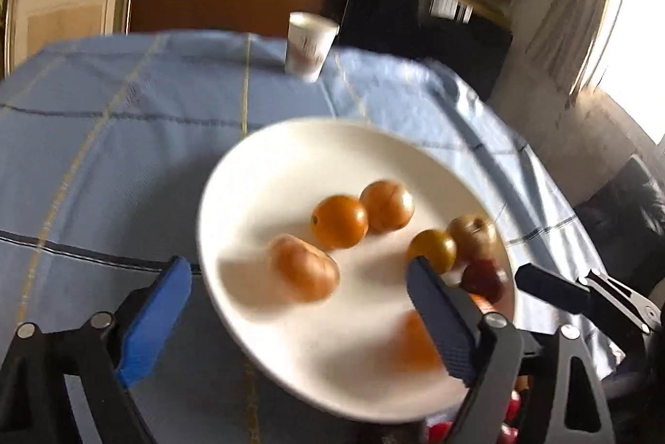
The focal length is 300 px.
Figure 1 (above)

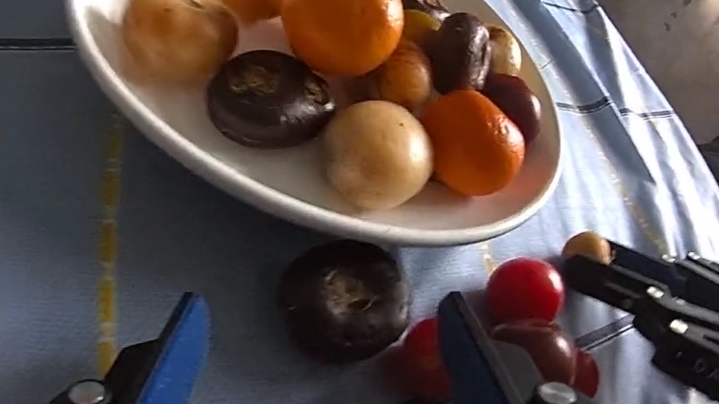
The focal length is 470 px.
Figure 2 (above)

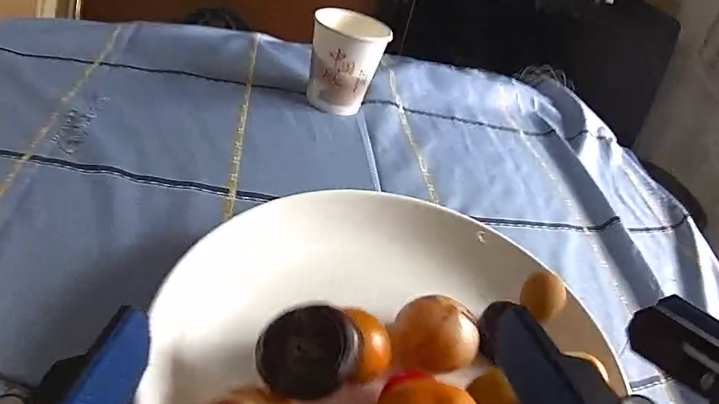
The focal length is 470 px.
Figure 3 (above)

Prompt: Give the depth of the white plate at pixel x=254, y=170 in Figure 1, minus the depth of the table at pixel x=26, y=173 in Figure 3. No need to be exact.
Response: -5 centimeters.

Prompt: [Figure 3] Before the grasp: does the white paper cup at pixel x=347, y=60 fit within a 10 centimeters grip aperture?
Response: Yes.

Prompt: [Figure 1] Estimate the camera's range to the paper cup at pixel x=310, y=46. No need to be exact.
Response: Approx. 38 centimeters.

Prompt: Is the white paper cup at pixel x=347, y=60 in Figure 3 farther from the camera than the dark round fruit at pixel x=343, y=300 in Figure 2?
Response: Yes.

